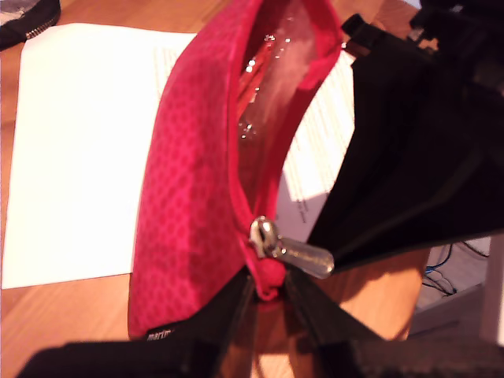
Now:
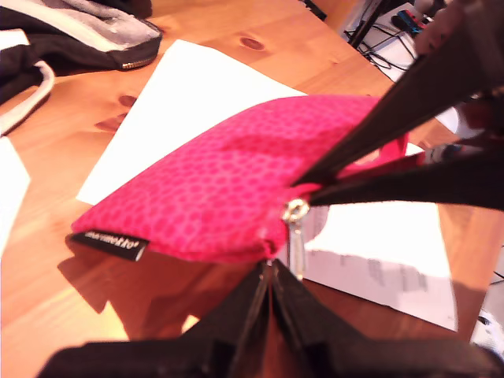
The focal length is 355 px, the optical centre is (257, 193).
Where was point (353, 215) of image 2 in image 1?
[311, 127]
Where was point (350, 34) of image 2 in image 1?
out of view
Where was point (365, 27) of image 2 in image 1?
out of view
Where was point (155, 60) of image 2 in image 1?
[60, 16]
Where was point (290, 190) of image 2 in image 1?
moved
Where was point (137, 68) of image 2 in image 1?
[43, 32]
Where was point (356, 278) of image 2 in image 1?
[322, 190]
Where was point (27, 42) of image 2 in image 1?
out of view
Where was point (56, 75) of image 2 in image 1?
out of view
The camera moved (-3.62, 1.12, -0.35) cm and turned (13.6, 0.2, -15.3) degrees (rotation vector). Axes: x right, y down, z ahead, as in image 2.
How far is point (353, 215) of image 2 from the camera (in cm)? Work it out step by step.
In image 1: (311, 127)
Lens distortion: small
Corrected for the turn = (311, 127) rotated by (-13.6, -0.2, 15.3) degrees = (313, 227)
Shift in x = 313 - 353 = -40 px
Pixels from centre = 313 - 257 = 56 px
Depth = (focal length × move right - pixels from centre × move ahead) / shift = (355 × (-3.62) - 56 × (-0.35)) / (-40) = (-1285.1 - (-19.6)) / (-40) = -1265.5 / (-40) = 31.6 cm
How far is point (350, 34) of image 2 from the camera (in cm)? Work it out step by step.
In image 1: out of view, so can't triangulate
Depth by eye ≈ 107.2 cm
